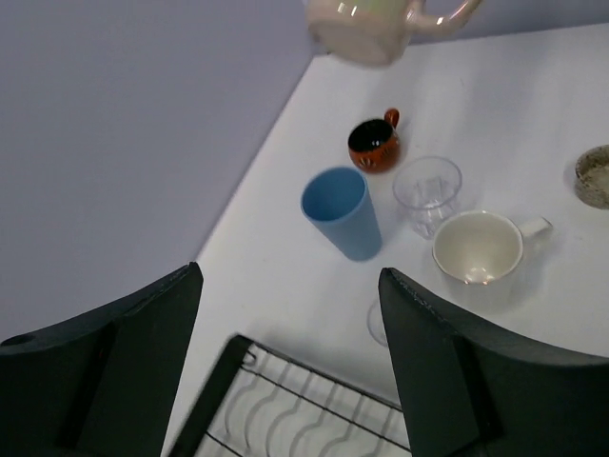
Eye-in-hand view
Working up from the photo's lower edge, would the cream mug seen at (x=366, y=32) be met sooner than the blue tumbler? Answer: no
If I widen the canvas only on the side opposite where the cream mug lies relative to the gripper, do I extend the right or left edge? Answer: left
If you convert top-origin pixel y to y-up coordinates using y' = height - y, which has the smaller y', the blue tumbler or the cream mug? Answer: the blue tumbler
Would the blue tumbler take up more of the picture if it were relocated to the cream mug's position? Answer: yes
